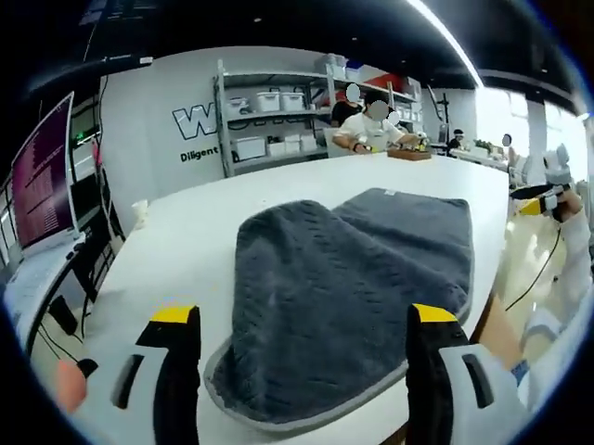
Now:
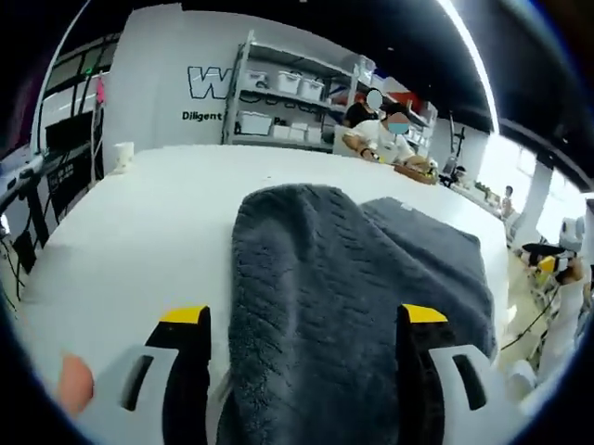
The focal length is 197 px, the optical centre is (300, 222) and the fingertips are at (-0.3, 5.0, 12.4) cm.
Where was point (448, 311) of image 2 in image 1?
[406, 280]
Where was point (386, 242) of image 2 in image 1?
[350, 232]
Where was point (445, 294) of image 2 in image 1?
[404, 264]
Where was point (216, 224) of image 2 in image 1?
[224, 250]
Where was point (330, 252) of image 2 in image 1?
[305, 251]
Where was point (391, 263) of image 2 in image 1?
[353, 248]
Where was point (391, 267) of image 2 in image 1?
[353, 251]
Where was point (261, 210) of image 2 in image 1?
[253, 232]
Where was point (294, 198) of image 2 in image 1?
[272, 218]
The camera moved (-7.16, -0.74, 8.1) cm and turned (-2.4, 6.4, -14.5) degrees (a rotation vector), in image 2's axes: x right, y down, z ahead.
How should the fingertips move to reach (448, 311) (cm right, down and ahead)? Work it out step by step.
Match in image 1: (406, 280)
Lens distortion: too large to triangulate
Depth by eye ≈ 15.3 cm
Right of the camera ≈ 16.2 cm
Down from the camera ≈ 9.9 cm
From the fingertips = (right, down, depth) - fingertips = (16.2, 9.9, 15.3) - (-0.3, 5.0, 12.4) = (16.5, 4.9, 2.9) cm
If I closed now, would that point be between the fingertips? no
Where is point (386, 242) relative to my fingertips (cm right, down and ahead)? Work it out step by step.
Match in image 1: (350, 232)
Lens distortion: too large to triangulate
Depth by eye ≈ 24.8 cm
Right of the camera ≈ 11.6 cm
Down from the camera ≈ 2.8 cm
From the fingertips = (right, down, depth) - fingertips = (11.6, 2.8, 24.8) - (-0.3, 5.0, 12.4) = (11.9, -2.2, 12.4) cm
If I closed now, would that point be between the fingertips? no
